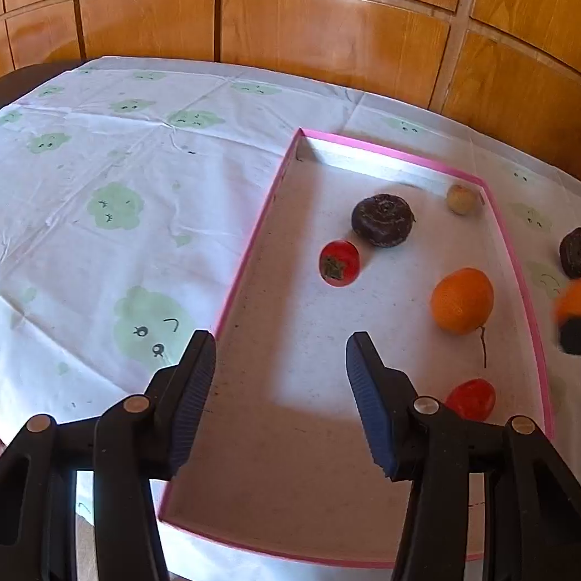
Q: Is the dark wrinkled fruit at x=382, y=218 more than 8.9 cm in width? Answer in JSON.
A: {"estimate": false}
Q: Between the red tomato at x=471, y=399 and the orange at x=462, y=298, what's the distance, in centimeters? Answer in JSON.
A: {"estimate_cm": 6}
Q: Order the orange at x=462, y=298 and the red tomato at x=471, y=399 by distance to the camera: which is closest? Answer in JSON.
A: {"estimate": "red tomato"}
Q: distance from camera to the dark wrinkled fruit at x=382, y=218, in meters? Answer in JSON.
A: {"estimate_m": 0.22}
